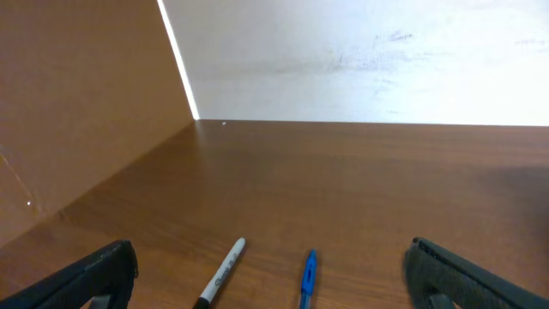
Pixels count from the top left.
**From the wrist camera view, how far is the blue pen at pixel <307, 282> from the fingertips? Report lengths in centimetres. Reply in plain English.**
The blue pen at pixel <307, 282> sits 20.6 cm from the gripper's fingertips.

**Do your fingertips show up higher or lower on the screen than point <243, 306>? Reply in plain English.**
In the image, the fingertips appear higher than point <243, 306>.

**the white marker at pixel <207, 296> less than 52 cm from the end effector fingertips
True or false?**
true

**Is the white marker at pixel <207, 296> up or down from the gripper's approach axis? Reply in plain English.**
For pointing at the white marker at pixel <207, 296>, the required vertical shift in gripper coordinates is down.

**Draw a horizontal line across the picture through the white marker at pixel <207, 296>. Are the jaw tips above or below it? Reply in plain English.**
The jaw tips appear above the white marker at pixel <207, 296> in the picture.

